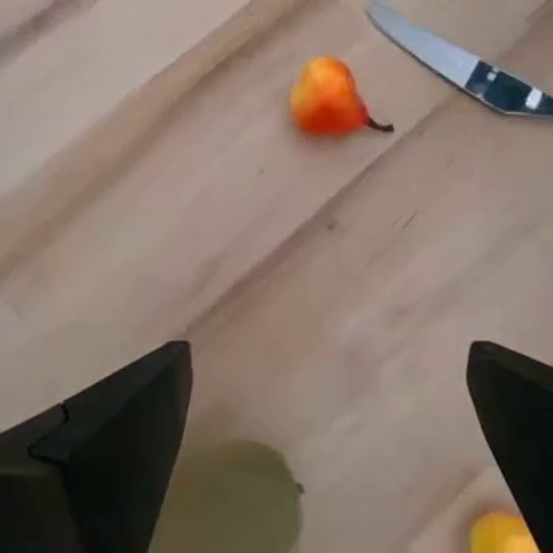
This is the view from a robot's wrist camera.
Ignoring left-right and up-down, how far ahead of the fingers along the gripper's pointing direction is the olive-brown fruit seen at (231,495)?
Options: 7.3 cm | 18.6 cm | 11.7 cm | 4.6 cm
7.3 cm

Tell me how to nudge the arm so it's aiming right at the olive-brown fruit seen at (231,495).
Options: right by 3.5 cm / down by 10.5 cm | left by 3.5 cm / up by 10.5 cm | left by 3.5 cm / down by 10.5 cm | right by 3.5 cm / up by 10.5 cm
left by 3.5 cm / down by 10.5 cm

